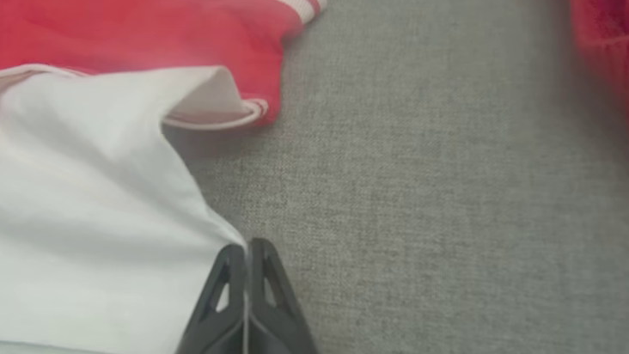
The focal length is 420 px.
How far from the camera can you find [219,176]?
0.137 m

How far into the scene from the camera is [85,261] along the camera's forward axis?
10.9cm

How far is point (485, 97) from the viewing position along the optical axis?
148 mm

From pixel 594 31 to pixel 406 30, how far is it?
55 millimetres

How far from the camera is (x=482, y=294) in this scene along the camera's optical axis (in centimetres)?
12.4

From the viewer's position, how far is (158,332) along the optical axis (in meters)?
0.105

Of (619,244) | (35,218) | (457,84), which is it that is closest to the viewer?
(35,218)

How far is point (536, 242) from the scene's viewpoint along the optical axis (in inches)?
5.09

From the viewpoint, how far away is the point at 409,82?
0.151 m

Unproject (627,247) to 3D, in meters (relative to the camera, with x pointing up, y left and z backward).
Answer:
(-0.019, -0.084, -0.128)

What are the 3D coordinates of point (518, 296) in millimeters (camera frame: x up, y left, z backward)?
(-32, -54, -124)

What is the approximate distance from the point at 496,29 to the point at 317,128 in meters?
0.072

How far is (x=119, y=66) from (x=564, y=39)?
156 millimetres

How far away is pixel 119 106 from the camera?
10.0cm

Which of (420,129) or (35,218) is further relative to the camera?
(420,129)

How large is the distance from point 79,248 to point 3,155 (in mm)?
37

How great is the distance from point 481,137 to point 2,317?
153 millimetres

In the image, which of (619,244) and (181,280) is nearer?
(181,280)

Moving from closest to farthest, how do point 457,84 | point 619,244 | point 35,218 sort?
point 35,218
point 619,244
point 457,84

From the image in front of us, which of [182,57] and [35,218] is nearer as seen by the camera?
[35,218]

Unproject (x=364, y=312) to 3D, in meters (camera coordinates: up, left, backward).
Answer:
(-0.038, -0.014, -0.122)

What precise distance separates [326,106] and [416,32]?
0.147 ft

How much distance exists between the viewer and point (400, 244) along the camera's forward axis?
12.9 cm
